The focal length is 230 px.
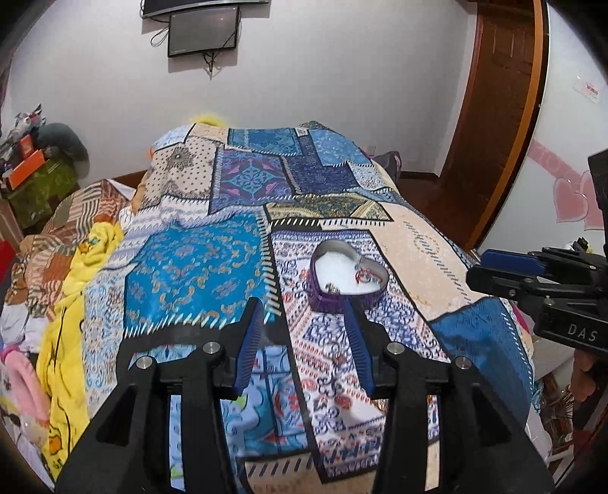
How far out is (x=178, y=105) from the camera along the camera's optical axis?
3.477 ft

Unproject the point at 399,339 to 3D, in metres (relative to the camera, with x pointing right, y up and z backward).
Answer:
(0.104, -0.104, -0.228)

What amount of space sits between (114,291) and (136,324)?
3.18 inches

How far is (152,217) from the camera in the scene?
451 millimetres

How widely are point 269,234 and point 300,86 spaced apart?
4.263ft

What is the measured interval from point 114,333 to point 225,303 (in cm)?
17.2

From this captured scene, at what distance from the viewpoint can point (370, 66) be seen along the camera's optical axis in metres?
1.19

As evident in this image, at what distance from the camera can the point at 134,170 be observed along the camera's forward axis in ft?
3.94

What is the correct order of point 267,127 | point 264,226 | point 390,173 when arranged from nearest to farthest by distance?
point 264,226 < point 267,127 < point 390,173

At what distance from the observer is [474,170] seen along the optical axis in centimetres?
149.0

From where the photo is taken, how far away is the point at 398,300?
0.28m

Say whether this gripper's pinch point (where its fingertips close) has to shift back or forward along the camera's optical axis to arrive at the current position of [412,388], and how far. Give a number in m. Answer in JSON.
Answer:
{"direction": "back", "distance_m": 0.077}

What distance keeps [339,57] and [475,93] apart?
1213 millimetres

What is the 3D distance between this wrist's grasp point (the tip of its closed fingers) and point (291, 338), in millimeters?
128

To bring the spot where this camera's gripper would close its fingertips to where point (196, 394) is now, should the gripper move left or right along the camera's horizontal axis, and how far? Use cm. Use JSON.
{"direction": "left", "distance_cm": 3.2}

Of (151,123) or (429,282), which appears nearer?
(429,282)

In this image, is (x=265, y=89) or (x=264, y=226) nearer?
(x=264, y=226)

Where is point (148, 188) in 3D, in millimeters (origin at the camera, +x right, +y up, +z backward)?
(-421, 151, -512)

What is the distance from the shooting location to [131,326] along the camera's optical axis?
220 mm

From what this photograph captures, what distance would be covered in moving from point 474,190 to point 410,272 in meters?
1.80

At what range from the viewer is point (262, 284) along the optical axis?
0.896ft

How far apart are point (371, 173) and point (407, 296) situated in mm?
492

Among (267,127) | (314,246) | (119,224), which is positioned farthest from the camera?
(267,127)

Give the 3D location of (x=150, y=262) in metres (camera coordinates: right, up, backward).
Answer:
(-0.217, -0.025, -0.276)

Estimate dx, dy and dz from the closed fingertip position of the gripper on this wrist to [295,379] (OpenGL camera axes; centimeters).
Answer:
(-0.9, -9.7, -7.1)

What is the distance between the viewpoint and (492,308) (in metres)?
0.26

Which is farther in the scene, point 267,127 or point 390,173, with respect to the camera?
point 390,173
